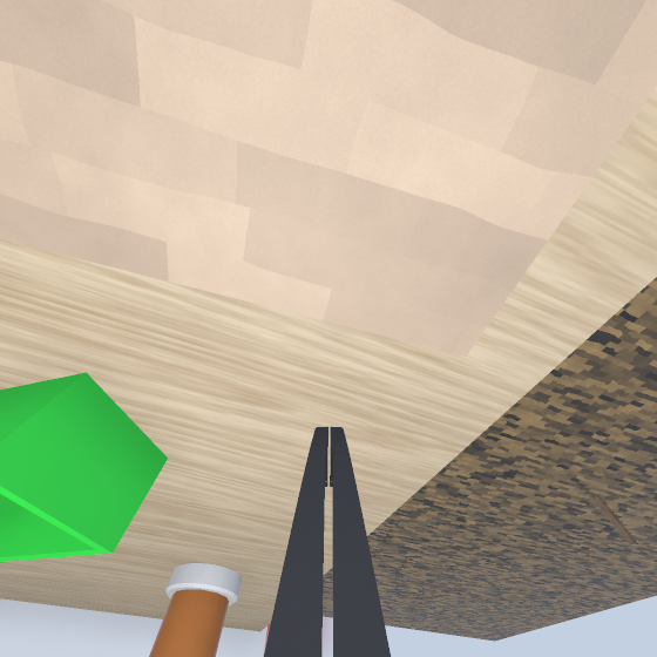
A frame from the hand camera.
Q: Please tell me the depth of the spot at pixel (33,128) as seen from the camera. I need it in centimeters. Number only.
A: 9.6
Q: i need the depth for the bin at (69,469)
I need it in centimeters. Number only.
A: 14.3
Q: distance from the spot at pixel (421,295) to the bin at (69,469)? I need it in centimeters. Number only.
A: 21.1
Q: In this picture, how far from the camera is the spot at pixel (421,295)? I need it in centimeters. Number only.
A: 12.6
